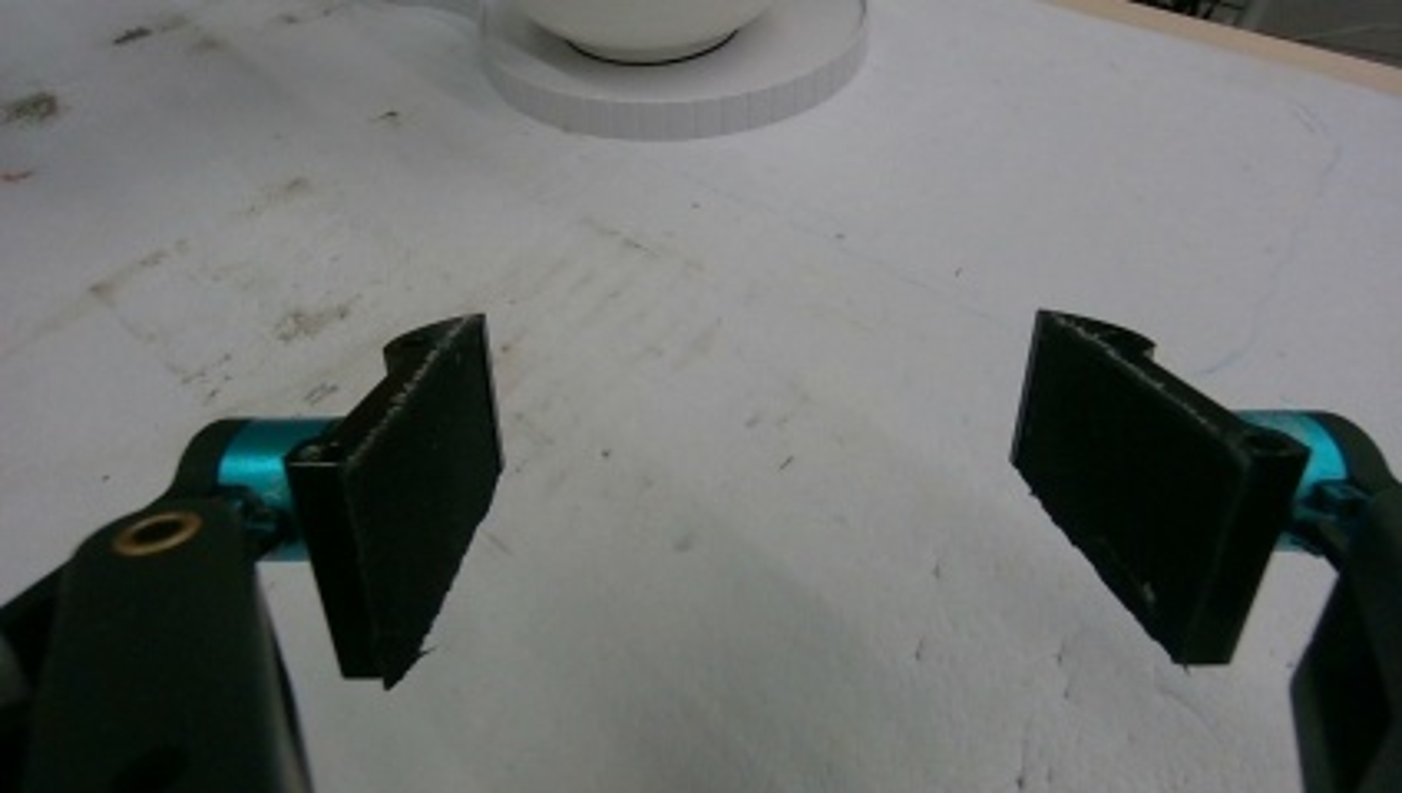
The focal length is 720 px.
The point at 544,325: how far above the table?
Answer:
0.0 centimeters
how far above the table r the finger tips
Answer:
5.5 centimeters
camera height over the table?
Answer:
14.7 centimeters
